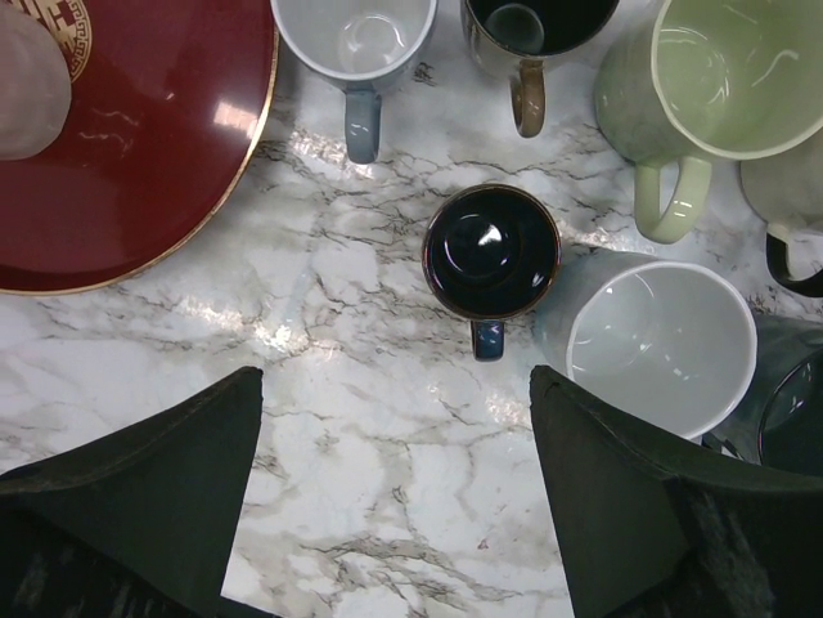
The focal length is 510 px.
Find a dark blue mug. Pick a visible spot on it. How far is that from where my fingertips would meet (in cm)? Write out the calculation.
Where the fingertips would meet: pixel (394, 378), depth ≈ 14.9 cm
Dark blue mug: pixel (493, 238), depth ≈ 29.9 cm
Forward = object depth - fingertip depth = 29.9 - 14.9 = 15.0 cm
Right of the fingertips ≈ 5.2 cm
Down from the fingertips ≈ -6.3 cm
Distance = √(forward² + right² + down²) = √(15.0² + 5.2² + (-6.3)²) = 17.1 cm
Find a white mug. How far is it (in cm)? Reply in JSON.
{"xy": [656, 335], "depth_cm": 31.6}
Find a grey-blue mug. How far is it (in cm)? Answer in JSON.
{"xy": [364, 48], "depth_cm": 28.7}
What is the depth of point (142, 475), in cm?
8.3
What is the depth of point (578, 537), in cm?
10.5
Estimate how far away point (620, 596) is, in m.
0.084
